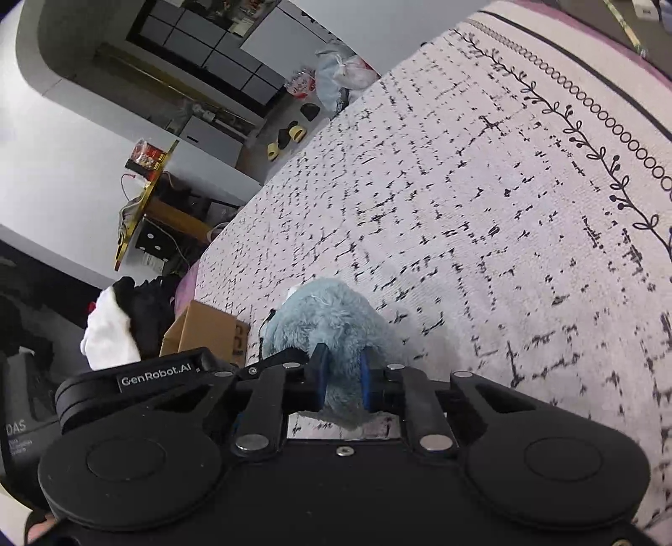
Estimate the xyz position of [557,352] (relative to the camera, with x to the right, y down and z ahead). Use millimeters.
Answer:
(125, 44, 150)

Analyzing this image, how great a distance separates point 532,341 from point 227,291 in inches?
20.90

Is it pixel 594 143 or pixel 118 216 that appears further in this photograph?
pixel 118 216

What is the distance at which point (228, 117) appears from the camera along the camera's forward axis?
9.338ft

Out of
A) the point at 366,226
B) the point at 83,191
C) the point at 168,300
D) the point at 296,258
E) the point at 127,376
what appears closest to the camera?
the point at 127,376

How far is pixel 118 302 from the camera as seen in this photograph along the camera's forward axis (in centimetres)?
76.0

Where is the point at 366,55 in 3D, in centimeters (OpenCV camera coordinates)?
(9.2, -99.1, 114.4)

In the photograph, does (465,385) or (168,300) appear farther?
(168,300)

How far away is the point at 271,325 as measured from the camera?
171 mm

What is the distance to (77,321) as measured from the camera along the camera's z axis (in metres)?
2.070

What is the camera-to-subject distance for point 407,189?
0.308 meters

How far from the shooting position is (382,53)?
1135mm

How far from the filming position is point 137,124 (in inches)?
56.76

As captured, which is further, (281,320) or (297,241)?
(297,241)

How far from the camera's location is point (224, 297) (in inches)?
22.71

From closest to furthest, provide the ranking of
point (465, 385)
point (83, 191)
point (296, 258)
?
point (465, 385), point (296, 258), point (83, 191)

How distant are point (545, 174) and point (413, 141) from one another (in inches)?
6.78

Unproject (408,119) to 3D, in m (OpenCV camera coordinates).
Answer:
(0.079, -0.196, 0.351)

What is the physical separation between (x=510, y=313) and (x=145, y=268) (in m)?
1.983

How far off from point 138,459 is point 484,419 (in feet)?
0.240

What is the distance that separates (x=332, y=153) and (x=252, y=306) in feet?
0.874

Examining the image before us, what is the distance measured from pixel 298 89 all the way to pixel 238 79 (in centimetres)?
101.8

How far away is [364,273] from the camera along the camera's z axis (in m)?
0.308
